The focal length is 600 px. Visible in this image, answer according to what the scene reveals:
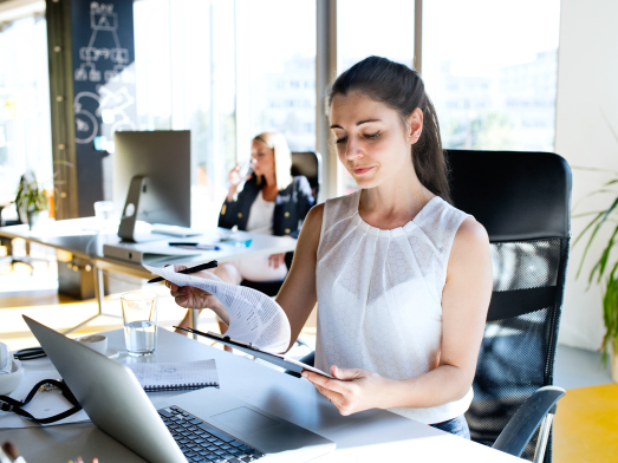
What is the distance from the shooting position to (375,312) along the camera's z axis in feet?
4.31

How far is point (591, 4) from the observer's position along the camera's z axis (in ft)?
10.5

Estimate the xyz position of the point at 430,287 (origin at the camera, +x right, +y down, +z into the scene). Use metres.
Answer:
(0.26, 0.12, 1.27)

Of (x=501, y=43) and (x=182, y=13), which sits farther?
(x=182, y=13)

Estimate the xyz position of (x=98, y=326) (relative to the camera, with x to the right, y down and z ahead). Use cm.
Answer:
(-137, 62, 393)

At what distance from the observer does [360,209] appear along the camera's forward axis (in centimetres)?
149

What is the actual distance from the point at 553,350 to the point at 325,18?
409 centimetres

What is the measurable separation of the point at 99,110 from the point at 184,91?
1.14 m

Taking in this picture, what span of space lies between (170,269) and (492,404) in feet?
2.73

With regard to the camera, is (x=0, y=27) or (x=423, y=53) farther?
(x=0, y=27)

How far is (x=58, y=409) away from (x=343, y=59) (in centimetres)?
434

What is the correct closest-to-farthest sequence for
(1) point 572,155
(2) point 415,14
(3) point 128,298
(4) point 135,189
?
(3) point 128,298
(4) point 135,189
(1) point 572,155
(2) point 415,14

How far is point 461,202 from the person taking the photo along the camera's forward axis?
1.47m

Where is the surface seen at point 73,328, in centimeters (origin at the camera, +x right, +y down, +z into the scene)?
(-151, 62, 388)

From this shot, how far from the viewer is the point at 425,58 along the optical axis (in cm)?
414

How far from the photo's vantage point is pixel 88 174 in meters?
4.74

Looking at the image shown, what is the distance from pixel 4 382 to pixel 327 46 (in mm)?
4316

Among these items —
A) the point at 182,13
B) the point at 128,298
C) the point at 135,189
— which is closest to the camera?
the point at 128,298

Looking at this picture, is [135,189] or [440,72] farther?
[440,72]

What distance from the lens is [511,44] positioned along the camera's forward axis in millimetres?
3610

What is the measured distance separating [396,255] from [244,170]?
2.52m

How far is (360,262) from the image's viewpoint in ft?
4.52

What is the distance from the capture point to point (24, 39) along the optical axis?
6033 mm
